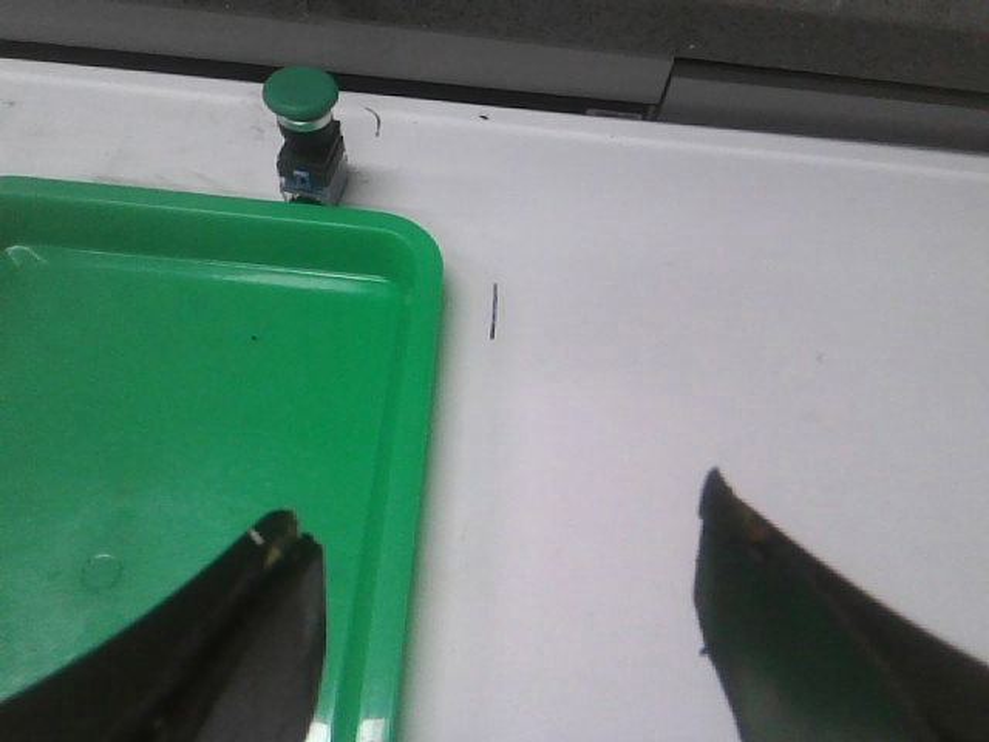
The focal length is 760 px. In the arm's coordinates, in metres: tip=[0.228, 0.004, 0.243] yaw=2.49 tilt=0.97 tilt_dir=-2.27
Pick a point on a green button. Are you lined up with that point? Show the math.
Green button: pixel (300, 93)
Spot straight below the gripper: below the image
Gap right in the image ~ -0.090 m
Gap up in the image ~ 0.290 m
Image right, in the arm's axes = (cos(yaw), sin(yaw)) = (cos(2.49), sin(2.49)) = (-0.795, 0.606)
Image up, in the arm's axes = (-sin(yaw), cos(yaw)) = (-0.606, -0.795)
Move = gap right * image right + gap up * image up = -0.090 * (-0.795, 0.606) + 0.290 * (-0.606, -0.795) = (-0.104, -0.285) m
Goal = tip + move = (0.228, 0.004) + (-0.104, -0.285) = (0.124, -0.281) m
Length of the move = sqrt((-0.104)**2 + (-0.285)**2) = 0.303 m
Lined up (within 0.02 m)? 0.303 >= 0.02, so no
